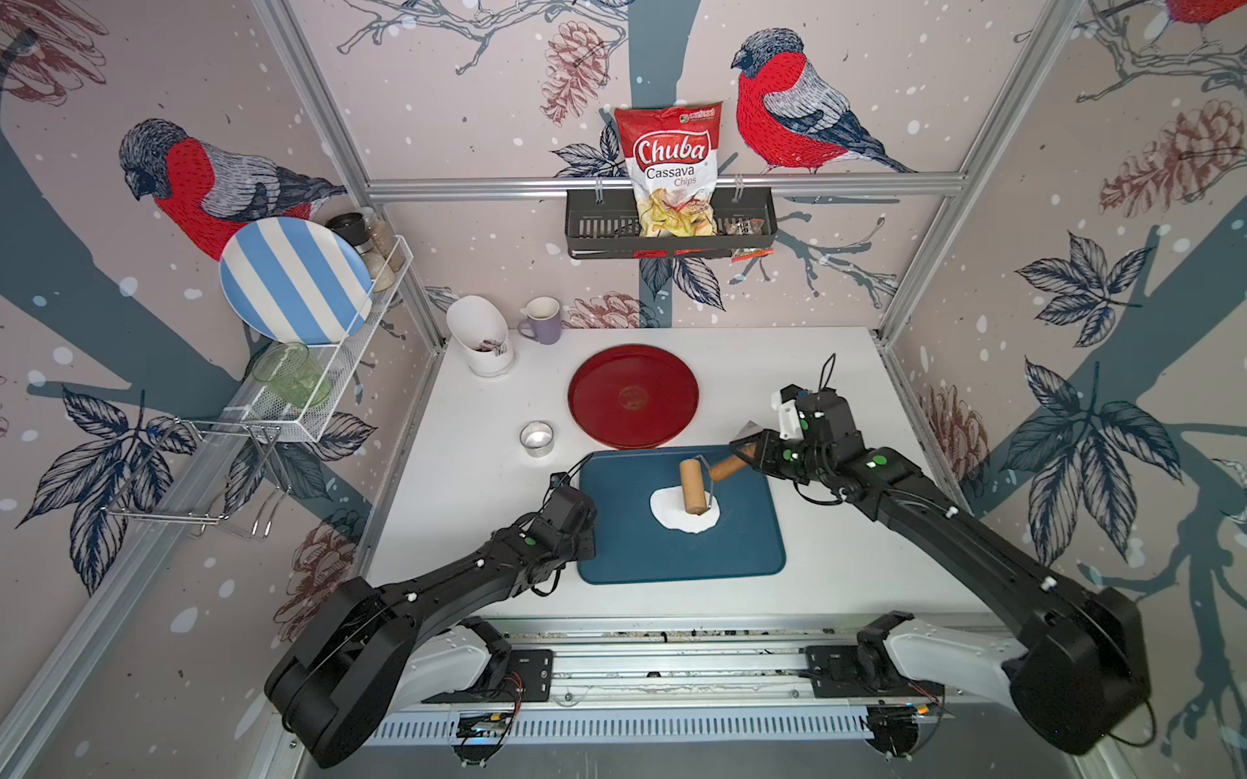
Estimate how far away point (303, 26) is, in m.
0.754
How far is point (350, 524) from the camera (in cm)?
92.1
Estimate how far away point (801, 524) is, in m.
0.899
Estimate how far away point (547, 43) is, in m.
0.794
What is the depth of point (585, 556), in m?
0.790
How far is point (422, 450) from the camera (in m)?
1.044
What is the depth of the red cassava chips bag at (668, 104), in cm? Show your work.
Edges: (614, 109), (721, 100)
Actual span ≈ 18.5 cm
Apparent span = sqrt((721 - 614)^2 + (109 - 100)^2) = 107 px
Focal length ≈ 470 px
Distance from the camera = focal length * actual span / apparent span = 470 * 18.5 / 107 = 81.3 cm
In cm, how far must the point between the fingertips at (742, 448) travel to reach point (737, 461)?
3.3
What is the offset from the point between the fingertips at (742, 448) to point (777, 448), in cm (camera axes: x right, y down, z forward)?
3.2, -1.5, -9.9
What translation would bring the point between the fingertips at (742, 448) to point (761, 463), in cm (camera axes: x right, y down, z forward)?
0.4, 0.5, -11.2
